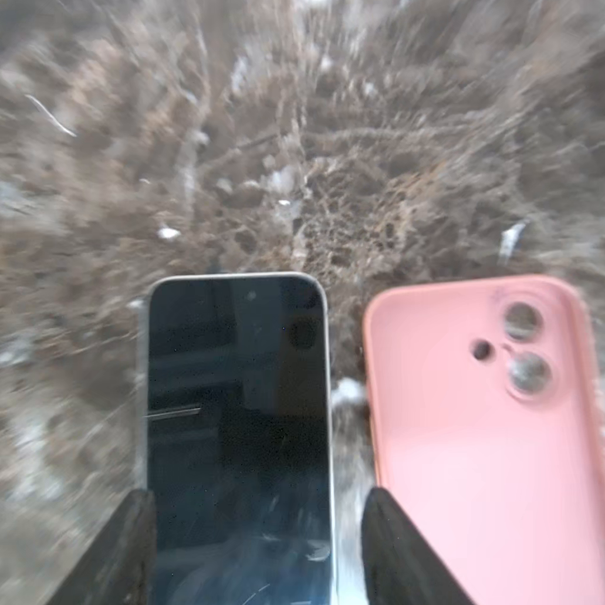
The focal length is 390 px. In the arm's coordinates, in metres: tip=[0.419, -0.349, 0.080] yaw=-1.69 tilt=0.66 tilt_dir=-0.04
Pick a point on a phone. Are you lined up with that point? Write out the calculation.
Phone: at (235, 462)
Spot straight below the gripper: (264, 464)
Error right in the picture ≈ -0.011 m
Error up in the picture ≈ 0.001 m
Picture right, in the arm's axes = (cos(yaw), sin(yaw)) = (cos(-1.69), sin(-1.69)) = (-0.119, -0.993)
Picture up, in the arm's axes = (-sin(yaw), cos(yaw)) = (0.993, -0.119)
Move = error right × picture right + error up × picture up = -0.011 × (-0.119, -0.993) + 0.001 × (0.993, -0.119) = (0.002, 0.011) m
Target = tip + move = (0.419, -0.349) + (0.002, 0.011) = (0.421, -0.338) m
Distance to move = √(0.002² + 0.011²) = 0.011 m
Lined up (within 0.02 m)? 0.011 < 0.02, so yes
